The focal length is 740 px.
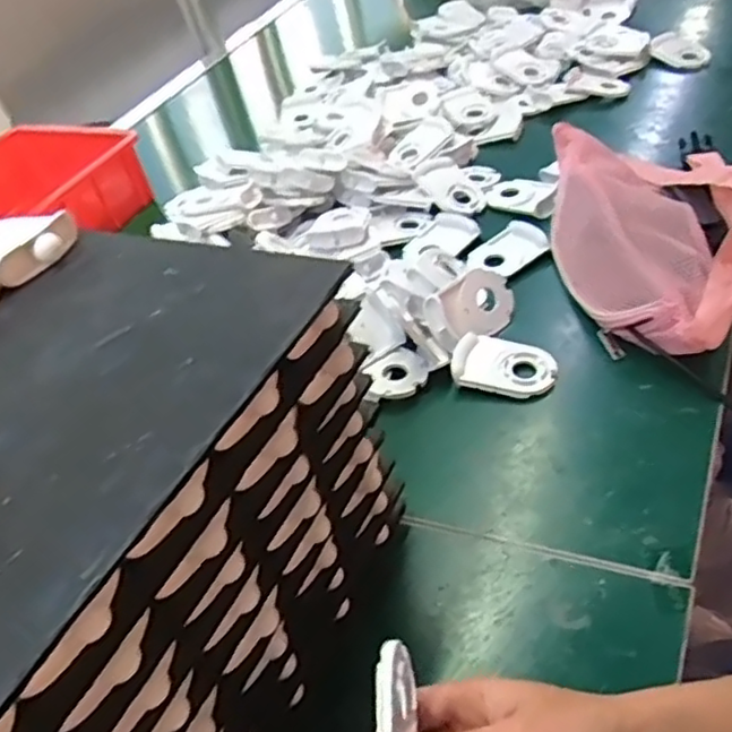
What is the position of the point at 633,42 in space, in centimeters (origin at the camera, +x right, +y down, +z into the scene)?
(37.3, -45.0, 102.1)

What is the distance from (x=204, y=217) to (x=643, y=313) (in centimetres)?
47.2

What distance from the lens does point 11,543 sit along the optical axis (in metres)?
0.29

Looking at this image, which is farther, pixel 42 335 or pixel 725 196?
pixel 725 196

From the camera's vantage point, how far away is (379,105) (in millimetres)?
997

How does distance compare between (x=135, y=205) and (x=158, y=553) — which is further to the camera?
(x=135, y=205)

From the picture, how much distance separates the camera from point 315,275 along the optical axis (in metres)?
0.39

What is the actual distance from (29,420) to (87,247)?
0.14 metres

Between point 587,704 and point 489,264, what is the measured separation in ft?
1.57

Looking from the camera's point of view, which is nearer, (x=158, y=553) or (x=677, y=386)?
(x=158, y=553)

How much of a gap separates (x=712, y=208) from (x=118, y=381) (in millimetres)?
583

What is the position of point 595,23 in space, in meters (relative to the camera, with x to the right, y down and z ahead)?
(0.351, -0.521, 1.125)

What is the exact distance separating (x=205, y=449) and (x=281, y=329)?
3.01 inches

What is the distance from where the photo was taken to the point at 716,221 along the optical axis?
67.0cm

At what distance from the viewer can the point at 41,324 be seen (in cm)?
40.2

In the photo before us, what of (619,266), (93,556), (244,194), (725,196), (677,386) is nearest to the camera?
(93,556)

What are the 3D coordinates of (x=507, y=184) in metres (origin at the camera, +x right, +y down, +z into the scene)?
(0.160, -0.203, 0.830)

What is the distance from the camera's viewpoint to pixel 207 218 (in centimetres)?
80.8

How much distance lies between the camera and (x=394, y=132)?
953 millimetres

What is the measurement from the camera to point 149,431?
32.2 cm

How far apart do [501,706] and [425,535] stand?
0.17 metres

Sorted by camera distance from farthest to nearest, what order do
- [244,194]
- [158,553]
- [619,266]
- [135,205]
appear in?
1. [135,205]
2. [244,194]
3. [619,266]
4. [158,553]

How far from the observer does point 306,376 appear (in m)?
0.37
